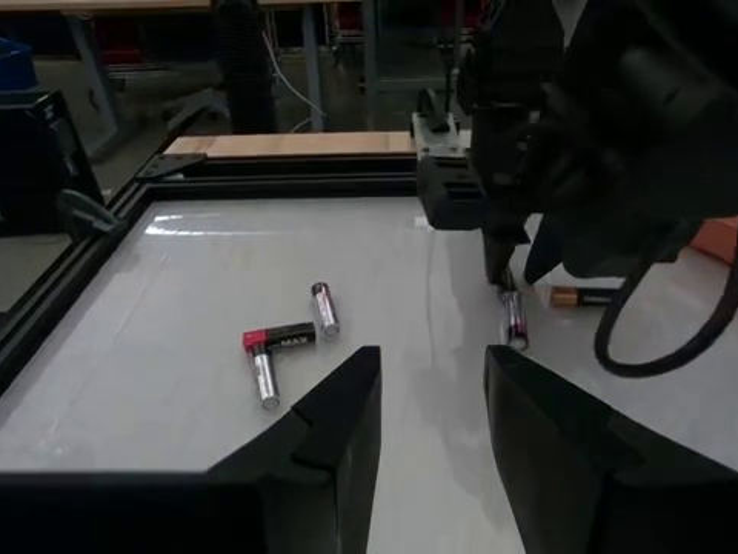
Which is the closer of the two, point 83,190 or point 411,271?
point 411,271

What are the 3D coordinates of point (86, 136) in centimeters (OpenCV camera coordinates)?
(-164.8, -82.2, 294.5)

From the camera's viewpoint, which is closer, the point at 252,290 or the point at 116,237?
the point at 252,290

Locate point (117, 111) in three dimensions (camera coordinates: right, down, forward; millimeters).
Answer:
(-1530, -1007, 3068)

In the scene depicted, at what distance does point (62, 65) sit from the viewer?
3.576 m

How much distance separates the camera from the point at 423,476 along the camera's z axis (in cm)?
26.2

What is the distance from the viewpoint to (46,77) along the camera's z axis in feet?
11.301

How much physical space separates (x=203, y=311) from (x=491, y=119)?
12.12 inches

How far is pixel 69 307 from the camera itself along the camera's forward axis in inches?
15.40

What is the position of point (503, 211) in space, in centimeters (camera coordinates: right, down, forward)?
(8.3, -4.0, 30.4)

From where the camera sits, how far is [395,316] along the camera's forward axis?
1.198 ft

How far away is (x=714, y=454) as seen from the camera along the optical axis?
26.3cm

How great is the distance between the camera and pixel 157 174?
536 millimetres

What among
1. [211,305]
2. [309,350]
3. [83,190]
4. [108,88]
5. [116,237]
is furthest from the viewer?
[108,88]

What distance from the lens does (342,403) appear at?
0.076 meters

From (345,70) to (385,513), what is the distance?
347.4cm

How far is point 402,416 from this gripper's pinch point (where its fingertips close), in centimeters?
19.5

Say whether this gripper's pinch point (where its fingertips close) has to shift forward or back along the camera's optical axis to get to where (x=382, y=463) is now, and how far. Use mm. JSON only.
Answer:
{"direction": "forward", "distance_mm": 160}

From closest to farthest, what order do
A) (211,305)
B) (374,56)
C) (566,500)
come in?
(566,500), (211,305), (374,56)

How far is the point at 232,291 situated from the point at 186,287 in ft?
0.132

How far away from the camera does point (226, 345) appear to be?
349 mm

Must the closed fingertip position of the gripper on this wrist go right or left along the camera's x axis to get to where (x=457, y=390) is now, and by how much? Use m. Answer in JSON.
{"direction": "right", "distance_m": 0.042}

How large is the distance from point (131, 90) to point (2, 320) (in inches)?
141.20

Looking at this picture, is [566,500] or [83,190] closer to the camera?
[566,500]

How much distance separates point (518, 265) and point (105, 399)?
12.42 inches

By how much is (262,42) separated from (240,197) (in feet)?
3.701

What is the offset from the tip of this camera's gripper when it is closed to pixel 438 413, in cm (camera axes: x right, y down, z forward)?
(2.9, 6.1, 18.6)
